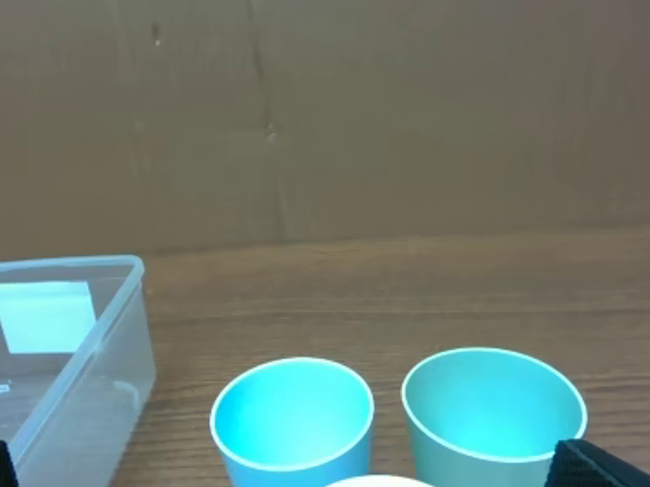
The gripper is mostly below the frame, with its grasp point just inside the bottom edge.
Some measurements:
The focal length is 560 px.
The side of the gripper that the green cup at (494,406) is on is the right.
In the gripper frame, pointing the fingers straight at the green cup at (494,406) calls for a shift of 116 mm to the right and 118 mm down.
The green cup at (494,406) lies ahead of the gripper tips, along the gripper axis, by 166 mm.
